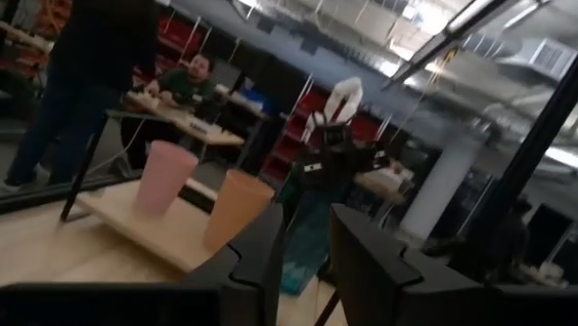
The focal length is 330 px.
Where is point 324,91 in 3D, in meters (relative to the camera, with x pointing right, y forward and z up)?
(0.499, 4.693, 1.001)

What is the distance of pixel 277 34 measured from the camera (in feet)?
15.530

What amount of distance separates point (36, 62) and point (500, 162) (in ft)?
18.390

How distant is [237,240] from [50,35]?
341.1 cm

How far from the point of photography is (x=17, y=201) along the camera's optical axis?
45.4cm

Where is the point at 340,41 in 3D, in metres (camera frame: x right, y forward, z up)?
(0.688, 4.504, 1.640)

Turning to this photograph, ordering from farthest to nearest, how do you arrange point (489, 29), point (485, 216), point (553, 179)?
point (553, 179) > point (489, 29) > point (485, 216)

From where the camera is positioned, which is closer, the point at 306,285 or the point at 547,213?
the point at 306,285

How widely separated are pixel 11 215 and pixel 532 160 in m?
0.908

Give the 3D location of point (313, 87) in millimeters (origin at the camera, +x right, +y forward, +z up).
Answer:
(342, 4701, 1061)

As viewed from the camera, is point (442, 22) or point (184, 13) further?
point (184, 13)

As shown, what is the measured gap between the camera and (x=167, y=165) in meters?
0.524

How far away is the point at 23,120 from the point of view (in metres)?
2.862

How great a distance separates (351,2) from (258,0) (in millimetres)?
1285

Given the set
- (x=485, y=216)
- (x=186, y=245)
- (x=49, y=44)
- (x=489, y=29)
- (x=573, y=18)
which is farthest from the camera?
(x=489, y=29)

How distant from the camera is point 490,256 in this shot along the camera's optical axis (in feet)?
2.503

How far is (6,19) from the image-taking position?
2.402m

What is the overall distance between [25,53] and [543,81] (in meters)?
5.040

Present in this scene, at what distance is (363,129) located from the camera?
4.799 meters

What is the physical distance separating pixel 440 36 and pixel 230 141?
2.328 metres

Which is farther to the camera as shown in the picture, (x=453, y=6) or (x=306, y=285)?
(x=453, y=6)

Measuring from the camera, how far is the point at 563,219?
4.399m

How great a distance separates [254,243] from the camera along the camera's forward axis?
2.96 inches
